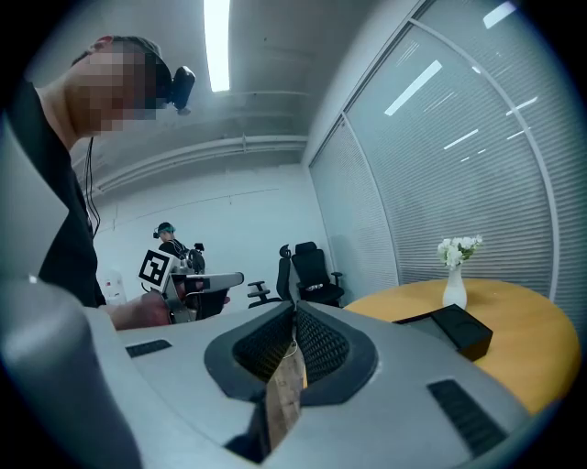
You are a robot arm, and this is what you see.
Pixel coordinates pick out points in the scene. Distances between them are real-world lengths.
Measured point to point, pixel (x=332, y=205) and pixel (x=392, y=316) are 4.9 feet apart.
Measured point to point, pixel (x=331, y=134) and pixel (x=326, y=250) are 5.3 feet apart.
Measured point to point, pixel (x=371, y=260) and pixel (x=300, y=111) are 8.2 feet apart.
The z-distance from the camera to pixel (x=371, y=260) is 4.3 feet.
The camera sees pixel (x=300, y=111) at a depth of 6.2 feet.
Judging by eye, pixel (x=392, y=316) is 1.6 feet from the camera.
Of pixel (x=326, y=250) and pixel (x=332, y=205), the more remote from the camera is pixel (x=326, y=250).
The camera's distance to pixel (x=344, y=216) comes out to 5.3 feet.
